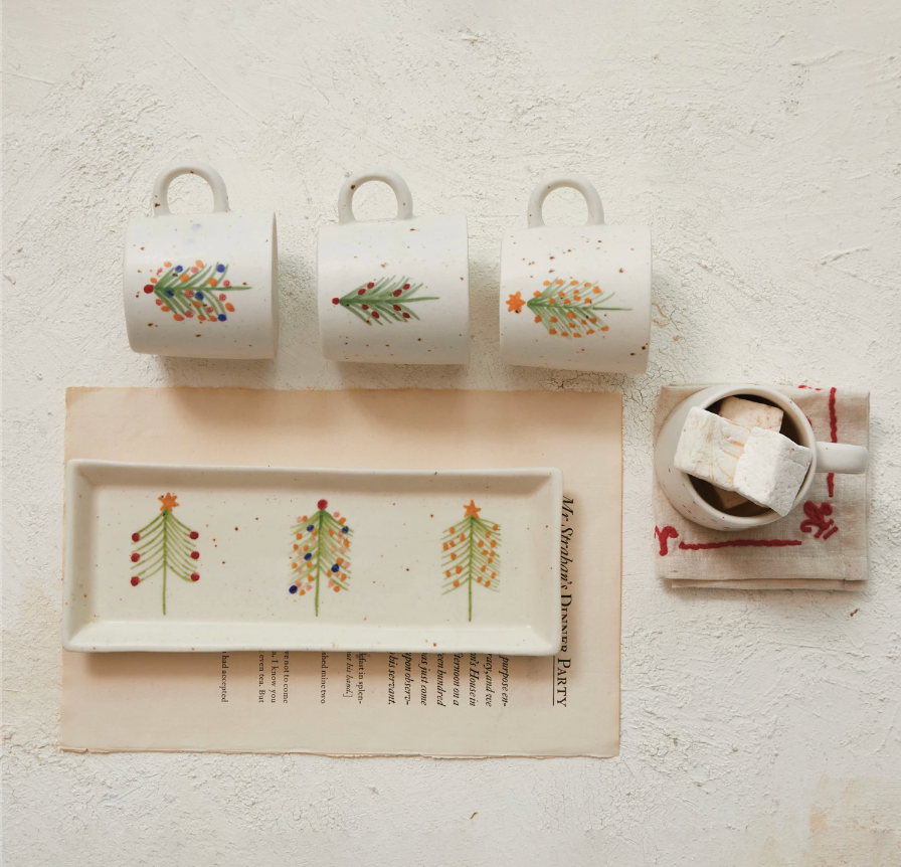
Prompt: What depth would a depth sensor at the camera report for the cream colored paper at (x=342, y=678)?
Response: Roughly 60.8 cm.

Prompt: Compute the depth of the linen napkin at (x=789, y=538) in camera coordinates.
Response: Roughly 60.0 cm.

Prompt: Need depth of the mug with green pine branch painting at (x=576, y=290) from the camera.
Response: Roughly 54.7 cm.

